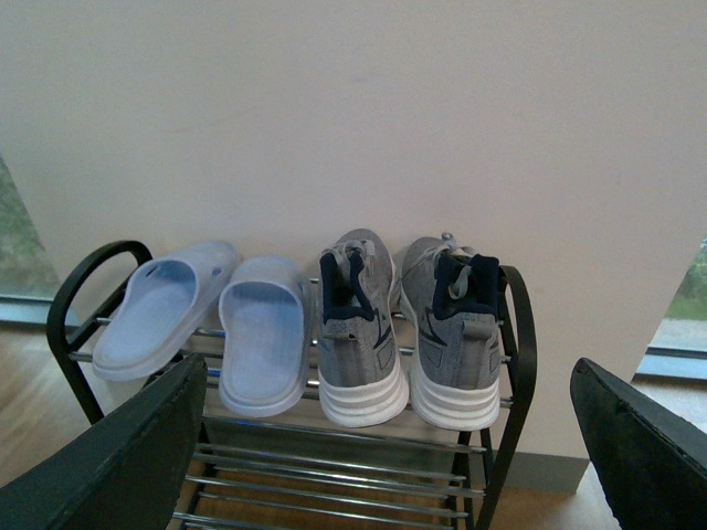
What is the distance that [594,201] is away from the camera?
508 millimetres

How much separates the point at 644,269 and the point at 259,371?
0.480 meters

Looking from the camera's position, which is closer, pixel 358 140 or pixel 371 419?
pixel 371 419

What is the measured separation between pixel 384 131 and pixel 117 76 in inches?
12.66

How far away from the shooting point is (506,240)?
54.2 centimetres

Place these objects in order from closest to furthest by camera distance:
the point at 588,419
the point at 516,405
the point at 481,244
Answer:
the point at 588,419
the point at 516,405
the point at 481,244

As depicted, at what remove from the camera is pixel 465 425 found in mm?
369

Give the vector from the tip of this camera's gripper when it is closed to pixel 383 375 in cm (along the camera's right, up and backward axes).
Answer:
(1.9, -7.1, -29.0)

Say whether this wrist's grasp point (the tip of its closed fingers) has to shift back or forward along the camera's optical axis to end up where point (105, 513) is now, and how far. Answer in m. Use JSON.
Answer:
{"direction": "back", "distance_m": 0.035}

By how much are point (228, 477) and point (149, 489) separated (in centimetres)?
88.5

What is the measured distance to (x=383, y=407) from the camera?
38.9 cm

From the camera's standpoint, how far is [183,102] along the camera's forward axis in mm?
517

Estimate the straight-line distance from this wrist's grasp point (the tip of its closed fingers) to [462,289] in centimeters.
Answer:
27.7

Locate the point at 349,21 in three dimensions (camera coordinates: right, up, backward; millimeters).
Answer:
(-4, 256, -450)

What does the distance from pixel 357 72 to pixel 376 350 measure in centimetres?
29.8

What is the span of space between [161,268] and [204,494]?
0.549 metres

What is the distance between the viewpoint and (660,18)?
414 millimetres

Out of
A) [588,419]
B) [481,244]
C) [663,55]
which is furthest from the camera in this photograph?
[481,244]

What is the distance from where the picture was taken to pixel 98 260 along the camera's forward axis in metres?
0.501

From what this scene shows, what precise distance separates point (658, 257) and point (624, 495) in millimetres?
560

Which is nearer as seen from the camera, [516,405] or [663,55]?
[516,405]

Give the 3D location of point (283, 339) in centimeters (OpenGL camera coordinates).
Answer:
(-7.6, -7.4, -47.2)

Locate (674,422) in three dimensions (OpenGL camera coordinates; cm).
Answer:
(5.7, -2.7, -7.7)

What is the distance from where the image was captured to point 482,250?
550 millimetres

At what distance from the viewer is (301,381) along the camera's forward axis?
438 mm

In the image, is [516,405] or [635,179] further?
[635,179]

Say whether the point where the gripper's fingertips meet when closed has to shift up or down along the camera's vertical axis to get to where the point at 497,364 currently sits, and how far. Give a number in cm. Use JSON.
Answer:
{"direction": "down", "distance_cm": 5.6}
